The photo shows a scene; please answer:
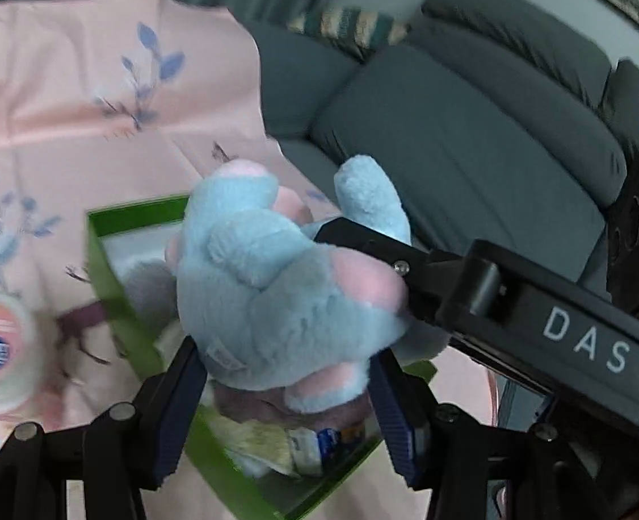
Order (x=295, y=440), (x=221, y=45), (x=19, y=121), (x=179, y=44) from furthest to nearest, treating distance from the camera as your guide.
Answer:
(x=221, y=45) > (x=179, y=44) > (x=19, y=121) > (x=295, y=440)

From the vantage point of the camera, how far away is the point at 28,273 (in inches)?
9.27

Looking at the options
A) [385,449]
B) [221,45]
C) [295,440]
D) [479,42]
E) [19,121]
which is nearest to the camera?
[295,440]

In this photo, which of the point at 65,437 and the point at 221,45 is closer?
the point at 65,437

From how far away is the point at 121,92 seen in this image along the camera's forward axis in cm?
42.5

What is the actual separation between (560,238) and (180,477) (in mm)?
738

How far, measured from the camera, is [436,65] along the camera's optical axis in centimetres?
71.0

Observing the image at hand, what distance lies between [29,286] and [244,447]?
0.764 ft

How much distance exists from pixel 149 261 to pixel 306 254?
0.27m

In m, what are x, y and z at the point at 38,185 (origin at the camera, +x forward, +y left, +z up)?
(0.303, 0.325, 0.088)

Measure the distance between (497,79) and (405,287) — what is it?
0.84m

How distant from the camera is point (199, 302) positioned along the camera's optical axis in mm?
102

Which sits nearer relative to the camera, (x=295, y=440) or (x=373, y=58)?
(x=295, y=440)

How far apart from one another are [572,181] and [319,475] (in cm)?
77.4

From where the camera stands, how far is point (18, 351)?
0.376 ft

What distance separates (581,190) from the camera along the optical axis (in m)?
0.61

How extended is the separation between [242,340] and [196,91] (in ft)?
1.83

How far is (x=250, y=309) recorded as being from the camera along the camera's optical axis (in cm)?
9.4

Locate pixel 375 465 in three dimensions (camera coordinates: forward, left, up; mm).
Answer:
(272, -54, -184)

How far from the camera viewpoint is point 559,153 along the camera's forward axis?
24.98 inches

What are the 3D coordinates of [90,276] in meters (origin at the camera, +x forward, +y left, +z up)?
(0.261, 0.202, -0.015)

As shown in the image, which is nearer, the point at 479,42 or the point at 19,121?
the point at 19,121

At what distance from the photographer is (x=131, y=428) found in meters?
0.07
